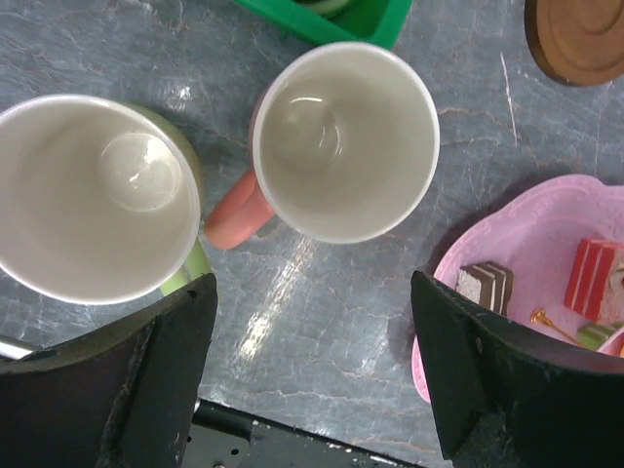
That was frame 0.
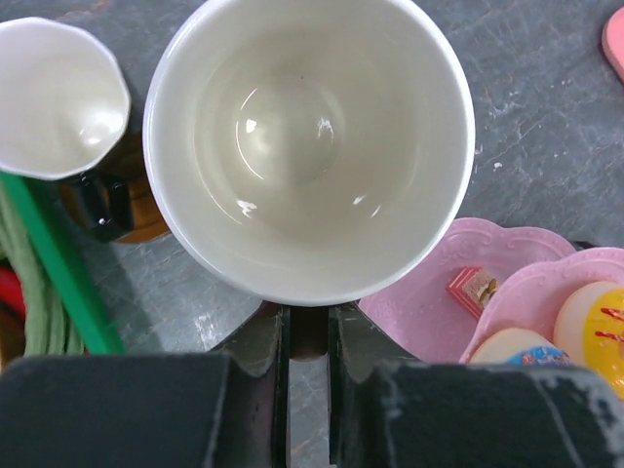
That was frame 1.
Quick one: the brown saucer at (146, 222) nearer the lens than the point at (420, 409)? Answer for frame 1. no
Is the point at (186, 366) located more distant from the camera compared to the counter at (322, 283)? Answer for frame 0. no
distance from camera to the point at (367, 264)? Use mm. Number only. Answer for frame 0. 293
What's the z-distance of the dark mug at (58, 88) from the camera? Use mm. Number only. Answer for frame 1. 199
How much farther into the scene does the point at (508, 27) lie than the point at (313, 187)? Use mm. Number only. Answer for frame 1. 240
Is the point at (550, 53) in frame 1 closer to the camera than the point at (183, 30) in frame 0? no
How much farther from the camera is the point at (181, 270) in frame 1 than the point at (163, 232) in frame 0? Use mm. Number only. 99
